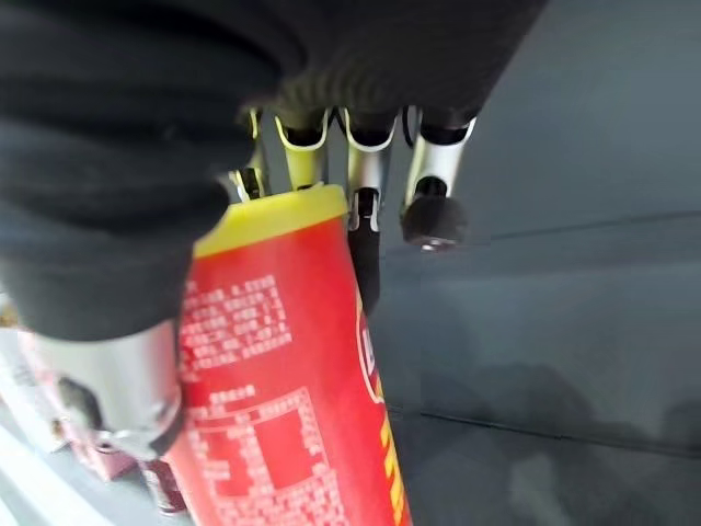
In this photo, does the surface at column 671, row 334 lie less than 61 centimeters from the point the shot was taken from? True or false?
True
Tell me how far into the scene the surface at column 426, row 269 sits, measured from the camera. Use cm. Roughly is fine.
35 centimeters
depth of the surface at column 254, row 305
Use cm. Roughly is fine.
8 centimeters
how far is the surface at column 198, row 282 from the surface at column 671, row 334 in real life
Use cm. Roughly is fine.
32 centimeters
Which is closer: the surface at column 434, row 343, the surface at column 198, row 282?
The surface at column 198, row 282
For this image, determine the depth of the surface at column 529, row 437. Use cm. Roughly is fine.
34 centimeters
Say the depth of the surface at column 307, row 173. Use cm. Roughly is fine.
14 centimeters
